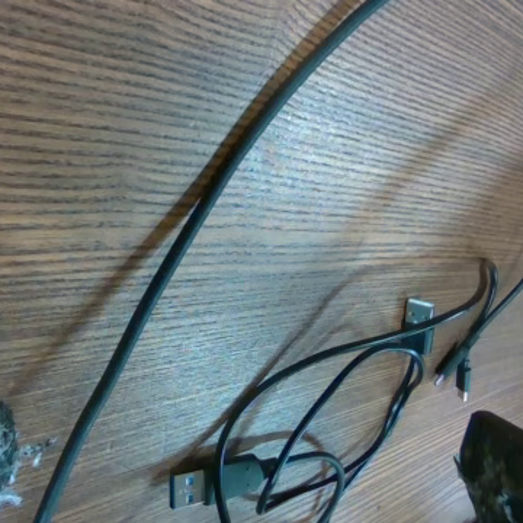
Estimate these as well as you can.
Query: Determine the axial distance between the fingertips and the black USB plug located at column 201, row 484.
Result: 56 millimeters
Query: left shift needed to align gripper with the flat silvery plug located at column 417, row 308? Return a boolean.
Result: False
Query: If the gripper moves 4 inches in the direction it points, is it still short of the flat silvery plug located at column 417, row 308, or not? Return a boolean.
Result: True
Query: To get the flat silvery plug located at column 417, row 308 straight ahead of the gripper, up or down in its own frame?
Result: Down
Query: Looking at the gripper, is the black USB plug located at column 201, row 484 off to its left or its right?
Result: Left
